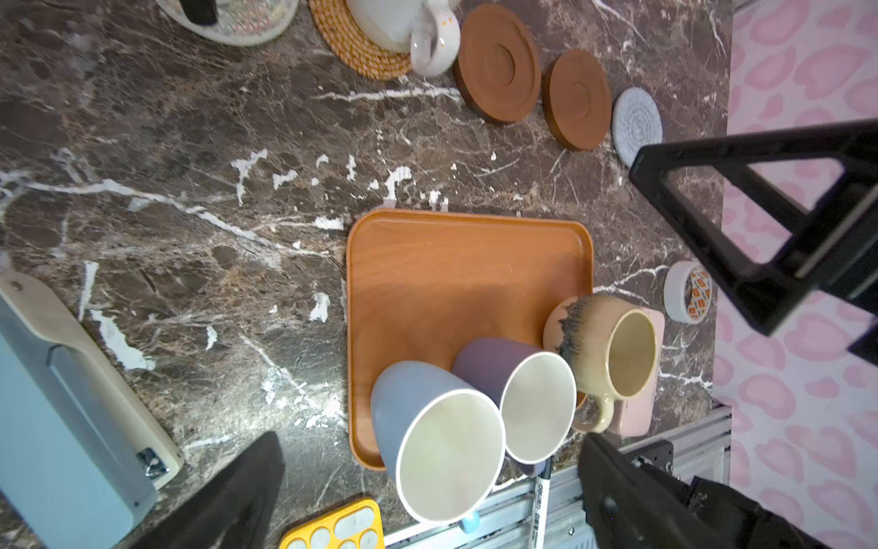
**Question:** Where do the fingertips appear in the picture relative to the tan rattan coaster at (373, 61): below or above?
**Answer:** The fingertips appear below the tan rattan coaster at (373, 61) in the picture.

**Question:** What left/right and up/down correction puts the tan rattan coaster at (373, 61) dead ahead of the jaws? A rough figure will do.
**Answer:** Correction is 4 cm to the left and 12 cm up.

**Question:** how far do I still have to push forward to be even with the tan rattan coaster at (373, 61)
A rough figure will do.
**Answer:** Estimated 26 cm.

